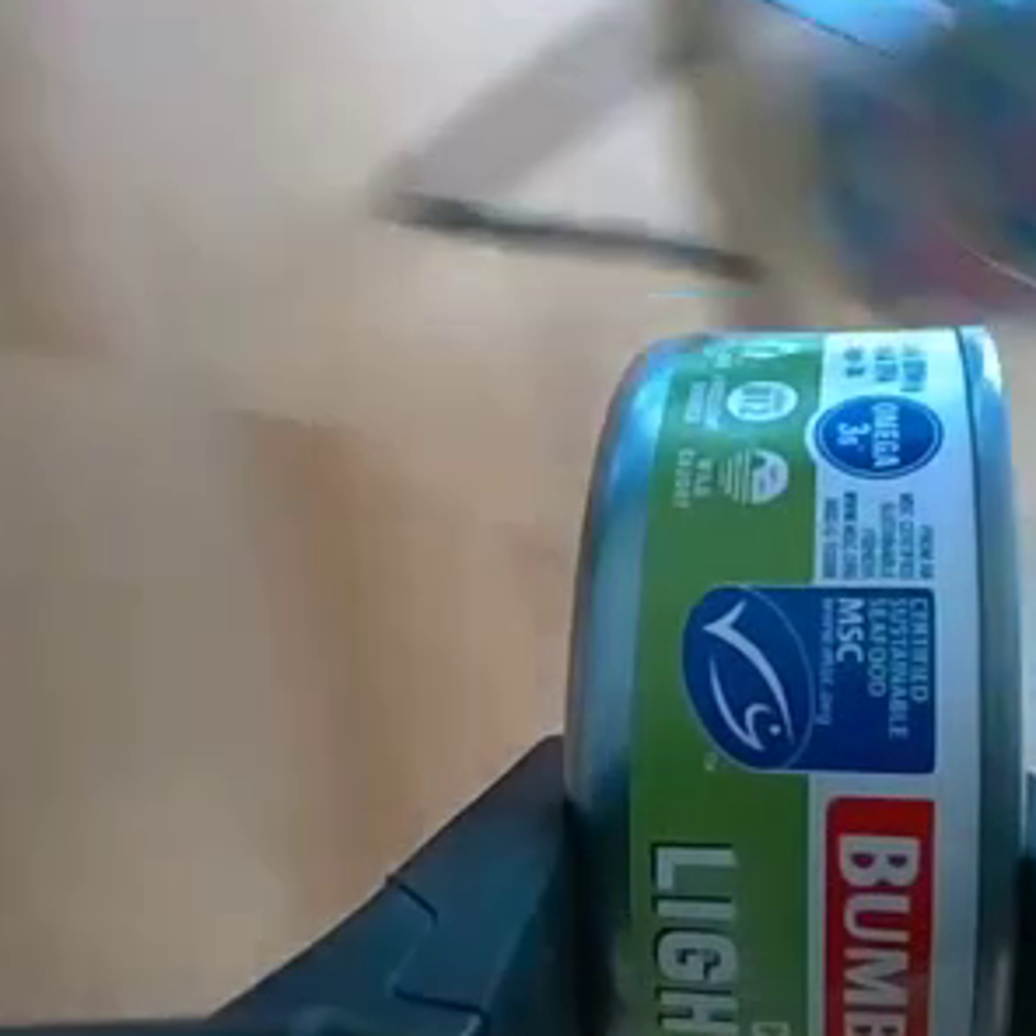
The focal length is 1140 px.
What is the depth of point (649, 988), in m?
0.084
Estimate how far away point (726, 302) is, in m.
0.519
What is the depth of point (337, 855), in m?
0.328
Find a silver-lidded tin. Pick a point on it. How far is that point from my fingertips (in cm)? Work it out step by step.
Where the fingertips would meet: pixel (783, 790), depth ≈ 10.9 cm
Silver-lidded tin: pixel (799, 789), depth ≈ 7.9 cm
Ahead = object depth - fingertip depth = 7.9 - 10.9 = -3.0 cm
Right of the fingertips ≈ -0.2 cm
Down from the fingertips ≈ -0.5 cm
Straight-line distance = √(ahead² + right² + down²) = √((-3.0)² + (-0.2)² + (-0.5)²) = 3.0 cm
